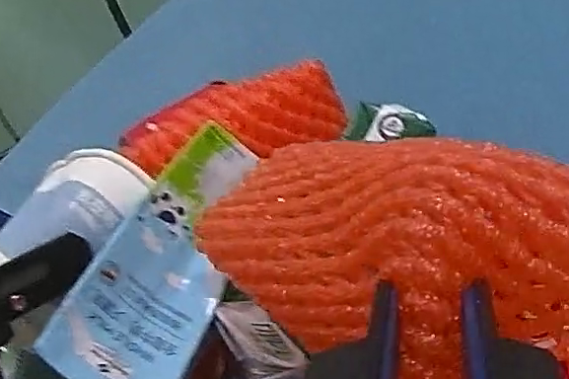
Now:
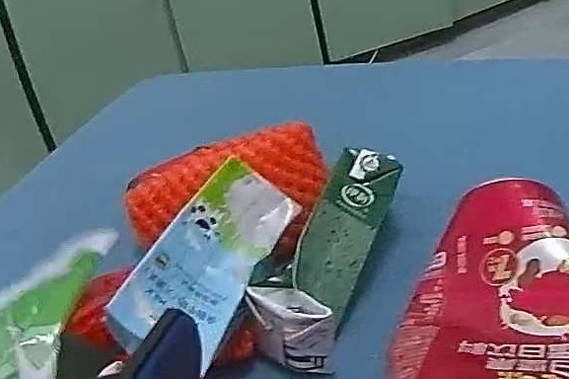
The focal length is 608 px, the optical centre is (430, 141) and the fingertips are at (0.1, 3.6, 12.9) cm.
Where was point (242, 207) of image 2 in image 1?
[219, 191]
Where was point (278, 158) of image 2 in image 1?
[278, 114]
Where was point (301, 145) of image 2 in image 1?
[309, 95]
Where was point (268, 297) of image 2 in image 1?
[239, 323]
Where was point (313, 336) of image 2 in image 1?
out of view
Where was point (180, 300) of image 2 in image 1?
[132, 324]
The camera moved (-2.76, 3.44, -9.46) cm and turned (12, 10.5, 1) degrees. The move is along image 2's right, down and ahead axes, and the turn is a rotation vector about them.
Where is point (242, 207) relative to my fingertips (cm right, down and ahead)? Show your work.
Same point in image 1: (219, 191)
Lens distortion: small
Corrected for the turn = (219, 191) rotated by (-12, -10.5, -1) degrees = (73, 340)
Parallax in x = 73 − 242 = -169 px
Pixels from centre = 73 − 430 = -357 px
Depth = (focal length × move right − pixels from centre × move ahead) / parallax = (608 × (-2.76) − (-357) × (-9.46)) / (-169) = (-1678.08 − 3377.22) / (-169) = -5055.3 / (-169) = 29.9 cm
Right of the camera ≈ -9.6 cm
Down from the camera ≈ 3.4 cm
From the fingertips = (right, down, depth) − fingertips = (-9.6, 3.4, 29.9) − (0.1, 3.6, 12.9) = (-9.7, -0.2, 17.0) cm
Would the fingertips close on that exact spot? no
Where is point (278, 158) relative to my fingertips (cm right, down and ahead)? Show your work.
Same point in image 1: (278, 114)
Lens distortion: small
Corrected for the turn = (278, 114) rotated by (-12, -10.5, -1) degrees = (150, 249)
Parallax in x = 150 − 278 = -128 px
Pixels from centre = 150 − 430 = -280 px
Depth = (focal length × move right − pixels from centre × move ahead) / parallax = (608 × (-2.76) − (-280) × (-9.46)) / (-128) = (-1678.08 − 2648.8) / (-128) = -4326.88 / (-128) = 33.8 cm
Right of the camera ≈ -8.6 cm
Down from the camera ≈ 0.9 cm
From the fingertips = (right, down, depth) − fingertips = (-8.6, 0.9, 33.8) − (0.1, 3.6, 12.9) = (-8.7, -2.7, 20.9) cm
Would the fingertips close on that exact spot? no
